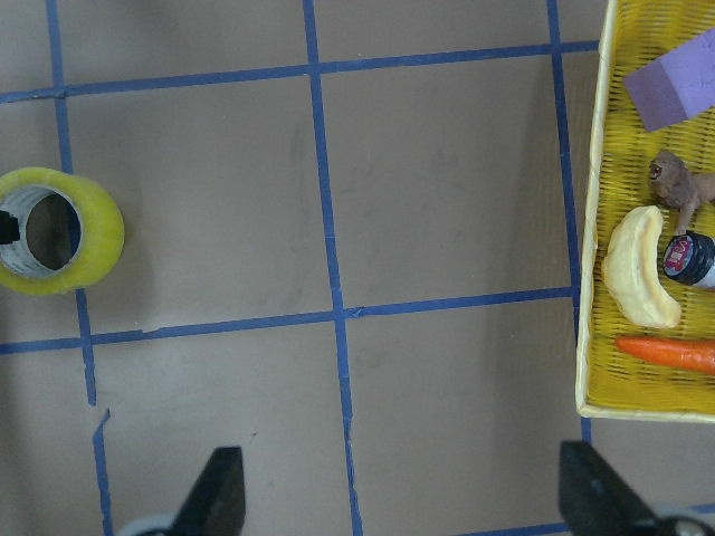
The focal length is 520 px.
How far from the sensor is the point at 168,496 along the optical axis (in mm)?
509

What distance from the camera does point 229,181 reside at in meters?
0.499

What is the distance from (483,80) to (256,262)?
0.282m

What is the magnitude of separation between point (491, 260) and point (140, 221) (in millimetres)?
342

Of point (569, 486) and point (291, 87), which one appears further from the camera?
point (291, 87)

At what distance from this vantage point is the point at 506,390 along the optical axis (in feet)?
1.692

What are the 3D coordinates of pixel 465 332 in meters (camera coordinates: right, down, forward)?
(0.105, 0.061, 0.512)

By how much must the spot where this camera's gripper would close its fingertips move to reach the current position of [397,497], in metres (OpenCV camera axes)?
(0.026, 0.169, 0.355)

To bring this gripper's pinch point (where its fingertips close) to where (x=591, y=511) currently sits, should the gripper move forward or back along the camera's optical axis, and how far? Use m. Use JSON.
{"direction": "back", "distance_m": 0.035}

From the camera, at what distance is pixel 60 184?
44.1 cm

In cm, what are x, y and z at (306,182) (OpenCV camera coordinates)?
(-5.0, -8.5, 50.1)

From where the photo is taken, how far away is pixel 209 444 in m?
0.508

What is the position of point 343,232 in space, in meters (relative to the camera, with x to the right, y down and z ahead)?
(-0.015, -0.036, 0.504)

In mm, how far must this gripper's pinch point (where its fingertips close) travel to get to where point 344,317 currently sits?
348

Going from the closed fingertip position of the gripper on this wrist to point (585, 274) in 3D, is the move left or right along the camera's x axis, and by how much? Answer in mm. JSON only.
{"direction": "right", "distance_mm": 183}

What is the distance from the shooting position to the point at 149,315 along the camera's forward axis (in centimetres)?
50.2

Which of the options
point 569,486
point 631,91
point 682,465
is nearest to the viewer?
point 569,486

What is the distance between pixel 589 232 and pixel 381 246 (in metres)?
0.186

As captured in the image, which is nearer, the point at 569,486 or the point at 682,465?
the point at 569,486

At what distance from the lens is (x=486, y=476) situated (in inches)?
20.41

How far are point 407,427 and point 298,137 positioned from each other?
30.2 centimetres

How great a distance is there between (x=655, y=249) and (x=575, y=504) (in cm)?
40.4

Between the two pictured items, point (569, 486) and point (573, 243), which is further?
point (573, 243)

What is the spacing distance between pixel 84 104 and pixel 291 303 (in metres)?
0.272

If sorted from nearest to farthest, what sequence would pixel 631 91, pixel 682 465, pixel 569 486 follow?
1. pixel 569 486
2. pixel 631 91
3. pixel 682 465

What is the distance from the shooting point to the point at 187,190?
49.8 centimetres

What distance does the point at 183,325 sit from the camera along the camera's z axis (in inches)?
19.81
